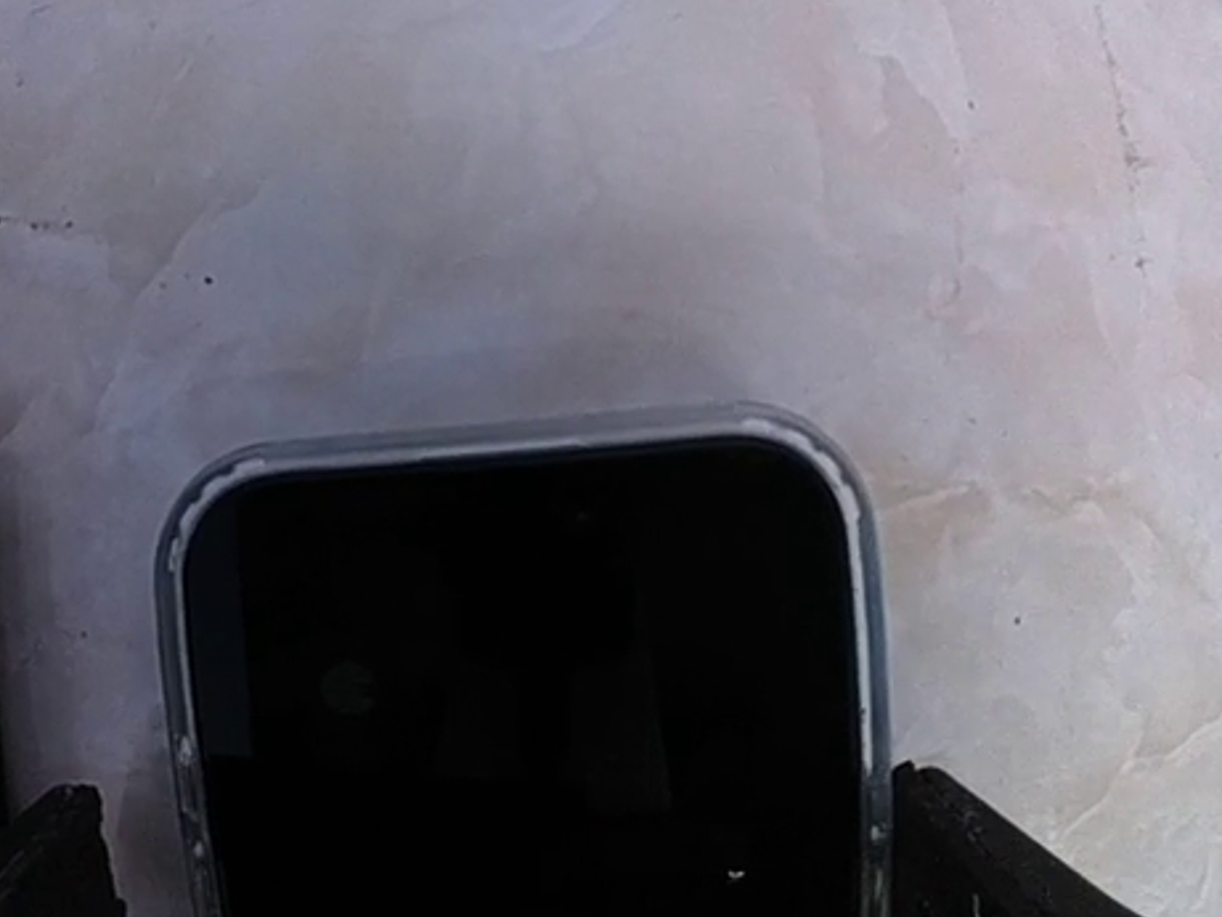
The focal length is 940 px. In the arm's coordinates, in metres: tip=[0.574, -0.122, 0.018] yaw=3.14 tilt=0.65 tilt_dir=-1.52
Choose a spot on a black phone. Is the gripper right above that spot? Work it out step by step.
Black phone: pixel (520, 724)
Spot straight below the gripper: (494, 841)
Offset right in the picture ≈ 0.004 m
Offset up in the picture ≈ 0.014 m
Picture right, in the arm's axes = (cos(yaw), sin(yaw)) = (cos(3.14), sin(3.14)) = (-1.000, 0.002)
Picture up, in the arm's axes = (-sin(yaw), cos(yaw)) = (-0.002, -1.000)
Move = offset right × picture right + offset up × picture up = 0.004 × (-1.000, 0.002) + 0.014 × (-0.002, -1.000) = (-0.004, -0.014) m
New position = tip + move = (0.574, -0.122) + (-0.004, -0.014) = (0.570, -0.136) m
Length of the move = √((-0.004)² + (-0.014)²) = 0.015 m
Lined up (within 0.02 m)? 0.015 < 0.02, so yes
